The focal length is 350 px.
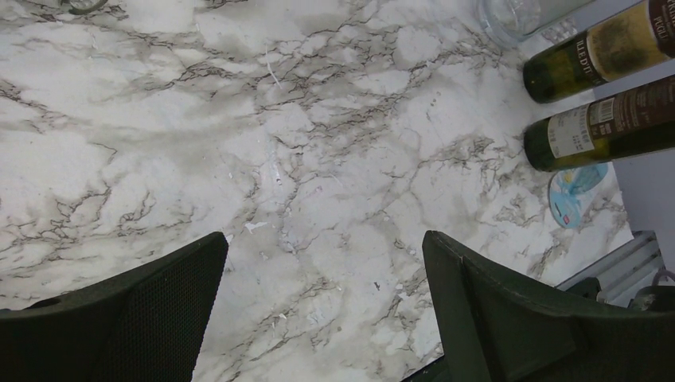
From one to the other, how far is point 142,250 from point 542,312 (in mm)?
248

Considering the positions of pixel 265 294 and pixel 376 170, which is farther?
pixel 376 170

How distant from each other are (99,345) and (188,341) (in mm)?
45

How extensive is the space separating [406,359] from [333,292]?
10.4 cm

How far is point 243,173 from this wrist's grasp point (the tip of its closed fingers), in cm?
15.3

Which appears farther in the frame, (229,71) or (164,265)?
(229,71)

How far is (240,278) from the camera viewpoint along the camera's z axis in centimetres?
26.7

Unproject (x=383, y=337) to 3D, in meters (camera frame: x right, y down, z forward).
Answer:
(0.040, 0.133, 0.320)

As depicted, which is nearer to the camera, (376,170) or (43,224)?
(43,224)

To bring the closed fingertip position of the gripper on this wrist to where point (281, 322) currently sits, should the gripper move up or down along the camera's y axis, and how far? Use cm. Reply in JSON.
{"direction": "down", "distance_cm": 8.4}

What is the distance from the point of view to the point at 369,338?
313mm

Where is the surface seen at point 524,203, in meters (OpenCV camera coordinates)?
(0.242, 0.011, 0.449)

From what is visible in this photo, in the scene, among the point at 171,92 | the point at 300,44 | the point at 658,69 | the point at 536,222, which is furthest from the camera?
the point at 658,69

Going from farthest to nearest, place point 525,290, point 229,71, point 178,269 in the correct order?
1. point 229,71
2. point 178,269
3. point 525,290

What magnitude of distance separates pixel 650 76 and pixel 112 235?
76.2 cm

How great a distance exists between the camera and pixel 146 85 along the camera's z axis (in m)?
0.254

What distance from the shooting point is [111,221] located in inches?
9.13

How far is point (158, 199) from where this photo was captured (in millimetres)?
247

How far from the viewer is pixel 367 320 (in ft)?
1.032

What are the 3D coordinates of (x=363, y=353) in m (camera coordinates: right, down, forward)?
(0.020, 0.142, 0.308)

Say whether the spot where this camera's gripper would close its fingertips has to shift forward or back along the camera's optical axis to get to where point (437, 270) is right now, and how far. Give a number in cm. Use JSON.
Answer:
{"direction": "back", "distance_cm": 1.9}

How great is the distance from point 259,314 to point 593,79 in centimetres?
47.4

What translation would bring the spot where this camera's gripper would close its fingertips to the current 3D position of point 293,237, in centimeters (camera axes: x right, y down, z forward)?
(-3.3, 1.7, 14.3)

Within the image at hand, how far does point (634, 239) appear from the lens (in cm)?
57.9

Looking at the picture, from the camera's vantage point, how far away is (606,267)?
52.4 centimetres

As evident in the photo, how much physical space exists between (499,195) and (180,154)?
0.361 metres

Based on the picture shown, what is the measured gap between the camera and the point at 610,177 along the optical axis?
570mm
